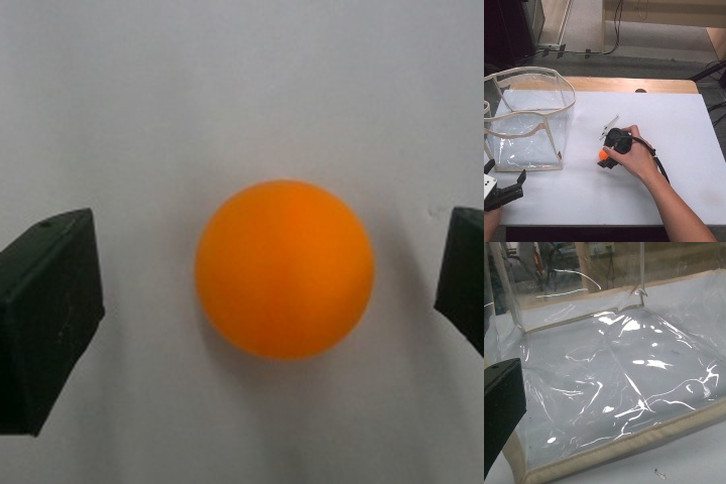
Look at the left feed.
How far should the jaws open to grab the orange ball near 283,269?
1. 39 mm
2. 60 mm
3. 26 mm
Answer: 1. 39 mm
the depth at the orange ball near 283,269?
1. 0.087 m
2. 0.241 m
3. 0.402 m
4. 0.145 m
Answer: 1. 0.087 m
